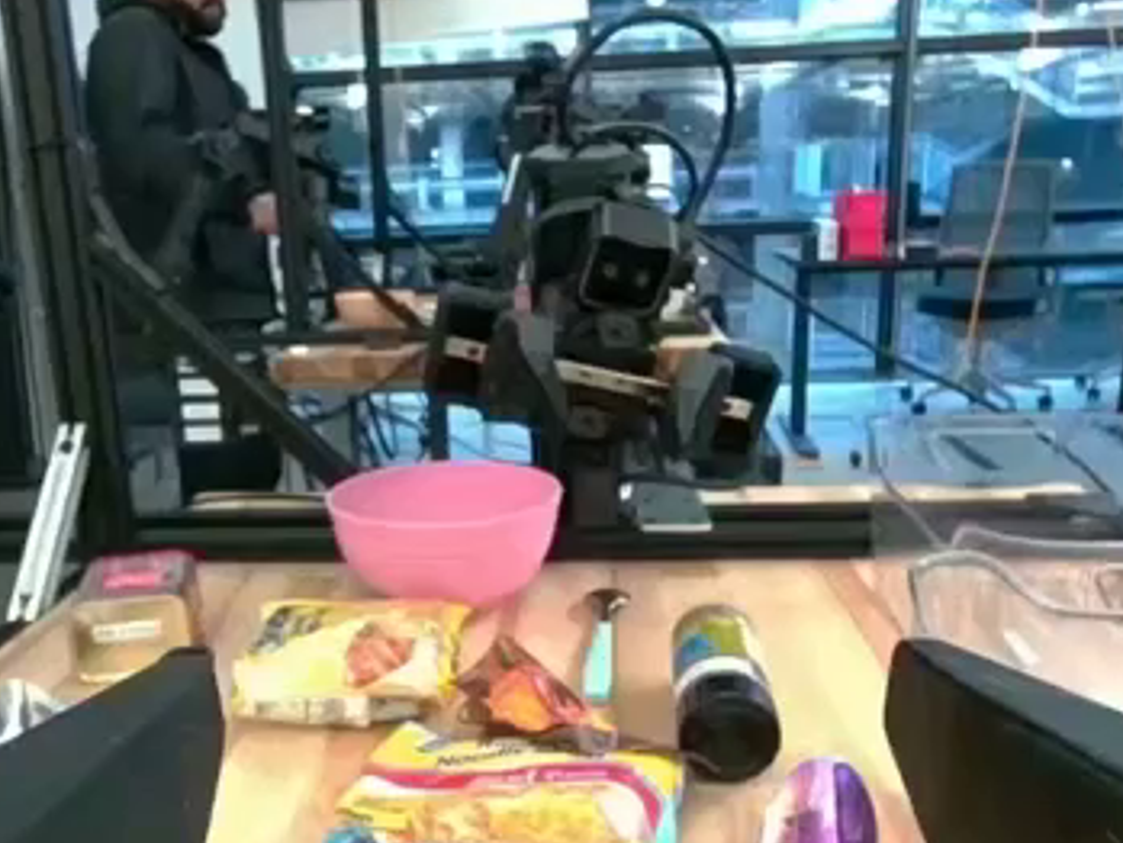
- How long is it, the packet at pixel (349, 661) in cm? Answer in a sentence.
- I'd say 11.0 centimetres.
